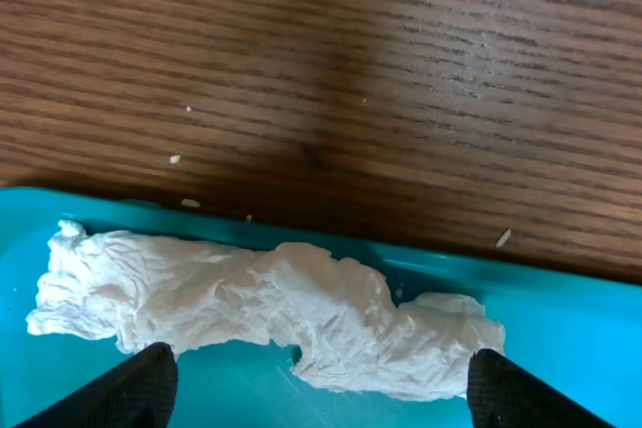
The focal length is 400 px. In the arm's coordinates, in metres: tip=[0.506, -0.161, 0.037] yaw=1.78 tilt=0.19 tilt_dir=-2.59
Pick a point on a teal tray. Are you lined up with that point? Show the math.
Teal tray: at (614, 339)
Where the gripper would land: (324, 330)
Error right in the picture ≈ 0.090 m
Error up in the picture ≈ -0.010 m
Picture right, in the arm's axes = (cos(yaw), sin(yaw)) = (cos(1.78), sin(1.78)) = (-0.208, 0.978)
Picture up, in the arm's axes = (-sin(yaw), cos(yaw)) = (-0.978, -0.208)
Move = error right × picture right + error up × picture up = 0.090 × (-0.208, 0.978) + (-0.010) × (-0.978, -0.208) = (-0.009, 0.090) m
New position = tip + move = (0.506, -0.161) + (-0.009, 0.090) = (0.497, -0.071) m
Length of the move = √((-0.009)² + 0.090²) = 0.090 m
Lined up (within 0.02 m)? 0.090 ≥ 0.02, so no
